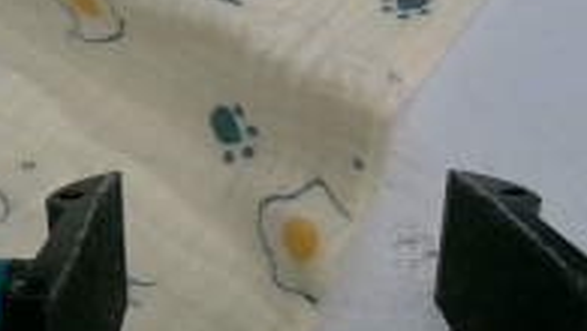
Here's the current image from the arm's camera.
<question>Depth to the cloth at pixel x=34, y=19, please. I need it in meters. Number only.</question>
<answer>0.195</answer>
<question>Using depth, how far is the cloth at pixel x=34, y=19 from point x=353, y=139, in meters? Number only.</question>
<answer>0.105</answer>
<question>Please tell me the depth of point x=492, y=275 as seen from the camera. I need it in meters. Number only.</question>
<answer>0.091</answer>
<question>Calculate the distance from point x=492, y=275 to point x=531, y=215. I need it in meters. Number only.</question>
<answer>0.009</answer>
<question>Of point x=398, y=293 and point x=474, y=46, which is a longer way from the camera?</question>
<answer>point x=474, y=46</answer>
